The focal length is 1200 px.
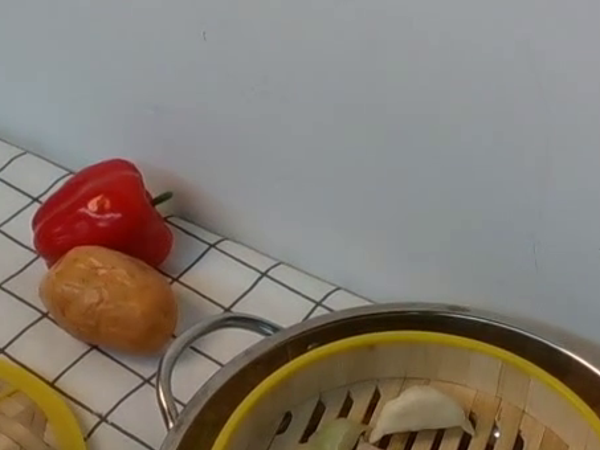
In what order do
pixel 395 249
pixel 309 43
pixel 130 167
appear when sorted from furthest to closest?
pixel 130 167 > pixel 395 249 > pixel 309 43

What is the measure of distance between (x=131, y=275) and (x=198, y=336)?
0.193 ft

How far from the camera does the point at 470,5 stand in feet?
2.05

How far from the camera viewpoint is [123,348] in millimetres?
772

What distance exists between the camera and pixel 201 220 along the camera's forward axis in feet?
2.85

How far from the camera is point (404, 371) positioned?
2.237 feet

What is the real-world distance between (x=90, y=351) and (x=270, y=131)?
0.19 meters

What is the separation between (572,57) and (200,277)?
1.079ft

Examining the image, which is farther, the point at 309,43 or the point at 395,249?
the point at 395,249

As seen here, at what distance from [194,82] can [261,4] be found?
9.7 cm

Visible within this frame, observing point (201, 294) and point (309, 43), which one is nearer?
point (309, 43)

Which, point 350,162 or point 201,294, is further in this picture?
point 201,294

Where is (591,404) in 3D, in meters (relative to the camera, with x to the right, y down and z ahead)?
(0.156, 0.097, 0.648)

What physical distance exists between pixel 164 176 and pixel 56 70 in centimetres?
10.9

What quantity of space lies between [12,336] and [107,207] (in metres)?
0.11

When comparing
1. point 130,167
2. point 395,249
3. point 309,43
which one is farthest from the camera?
point 130,167

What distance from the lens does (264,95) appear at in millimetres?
752

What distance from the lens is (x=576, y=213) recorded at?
667 millimetres

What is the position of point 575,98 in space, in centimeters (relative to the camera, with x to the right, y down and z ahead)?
(14.1, -6.4, 62.2)

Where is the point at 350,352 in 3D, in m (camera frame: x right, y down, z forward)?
(0.028, 0.072, 0.677)

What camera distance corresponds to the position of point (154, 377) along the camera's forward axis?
771 millimetres

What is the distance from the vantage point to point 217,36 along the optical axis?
745 millimetres

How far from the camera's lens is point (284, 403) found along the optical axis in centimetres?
66.3
